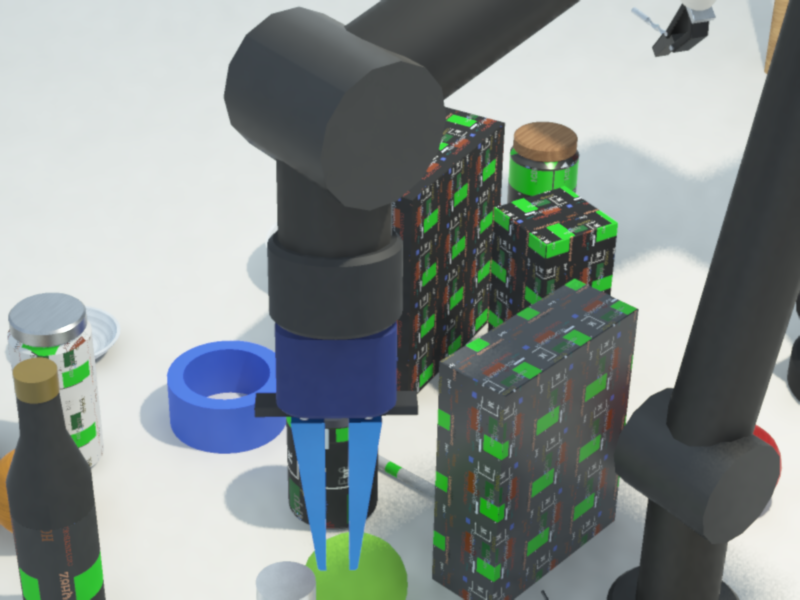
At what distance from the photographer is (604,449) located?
4.125ft

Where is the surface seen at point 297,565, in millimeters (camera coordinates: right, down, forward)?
(-52, 134, 812)

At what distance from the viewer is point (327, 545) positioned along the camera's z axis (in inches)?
46.79

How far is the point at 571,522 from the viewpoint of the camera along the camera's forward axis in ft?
4.145

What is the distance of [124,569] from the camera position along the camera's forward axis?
126.4 centimetres

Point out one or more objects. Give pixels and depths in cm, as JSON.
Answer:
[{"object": "bottle", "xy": [51, 495], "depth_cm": 111.5}]

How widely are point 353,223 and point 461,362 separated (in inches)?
13.99

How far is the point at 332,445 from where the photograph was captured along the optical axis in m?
1.256

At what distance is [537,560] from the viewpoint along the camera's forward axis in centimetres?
124.5

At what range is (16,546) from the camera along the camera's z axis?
115.4 centimetres

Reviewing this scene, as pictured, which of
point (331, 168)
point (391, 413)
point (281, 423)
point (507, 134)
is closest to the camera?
point (331, 168)

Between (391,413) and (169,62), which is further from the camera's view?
(169,62)

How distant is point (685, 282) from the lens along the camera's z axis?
1637mm

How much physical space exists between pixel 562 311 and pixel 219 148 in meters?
0.766

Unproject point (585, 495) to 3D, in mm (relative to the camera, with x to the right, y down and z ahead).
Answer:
(146, 153, 1263)

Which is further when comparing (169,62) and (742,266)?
(169,62)

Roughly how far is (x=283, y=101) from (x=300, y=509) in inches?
23.10

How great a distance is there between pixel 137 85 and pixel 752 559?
3.474ft
